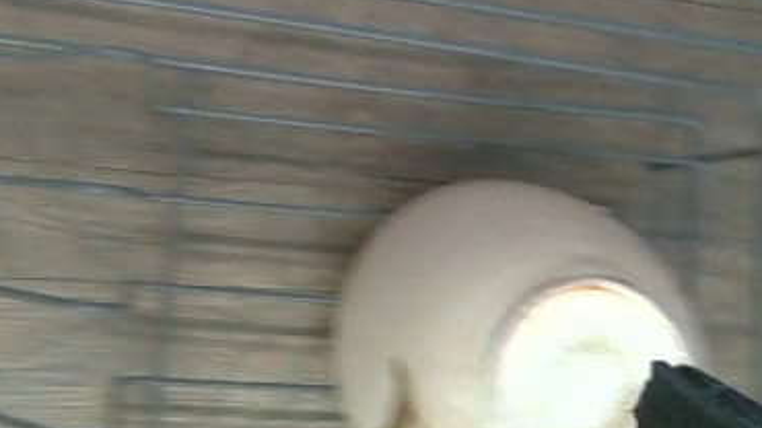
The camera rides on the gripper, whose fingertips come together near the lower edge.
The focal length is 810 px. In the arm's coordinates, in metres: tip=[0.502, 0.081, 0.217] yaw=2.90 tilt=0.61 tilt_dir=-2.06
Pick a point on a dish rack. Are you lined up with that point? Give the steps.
Dish rack: pixel (73, 171)
Where the gripper would land if lowered straight down: (192, 298)
Gap right in the picture ~ -0.043 m
Gap up in the picture ~ 0.044 m
Picture right, in the arm's axes = (cos(yaw), sin(yaw)) = (cos(2.90), sin(2.90)) = (-0.971, 0.239)
Picture up, in the arm's axes = (-sin(yaw), cos(yaw)) = (-0.239, -0.971)
Move = gap right * picture right + gap up * picture up = -0.043 * (-0.971, 0.239) + 0.044 * (-0.239, -0.971) = (0.031, -0.053) m
Goal = tip + move = (0.502, 0.081) + (0.031, -0.053) = (0.533, 0.028) m
Distance to move = sqrt(0.031**2 + (-0.053)**2) = 0.061 m
Lined up (within 0.02 m)? 0.061 >= 0.02, so no
